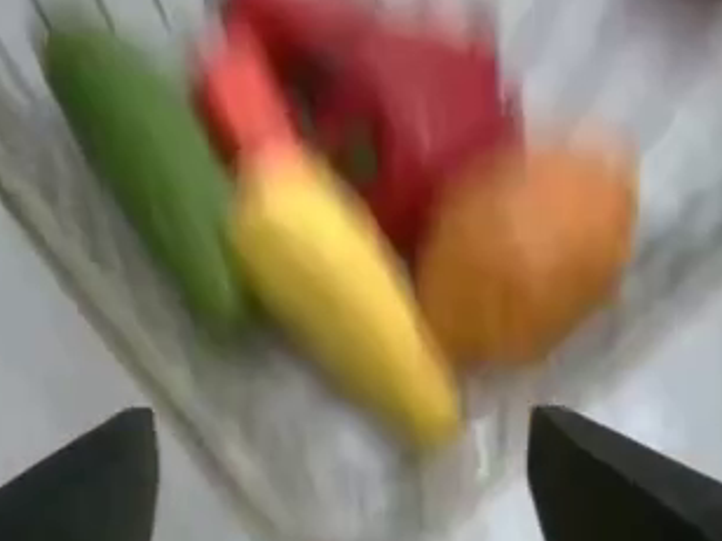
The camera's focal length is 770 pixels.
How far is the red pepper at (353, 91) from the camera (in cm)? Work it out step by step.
Real size ~ 6.5 cm
Edge pixels: (305, 130), (438, 26)
Size in the image = sqrt((438 - 305)**2 + (130 - 26)**2) = 169 px
Distance = focal length * real size / size in the image = 770 * 6.5 / 169 = 29.6 cm
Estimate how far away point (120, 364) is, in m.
0.328
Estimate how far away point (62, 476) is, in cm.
8.2
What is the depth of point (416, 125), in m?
0.278
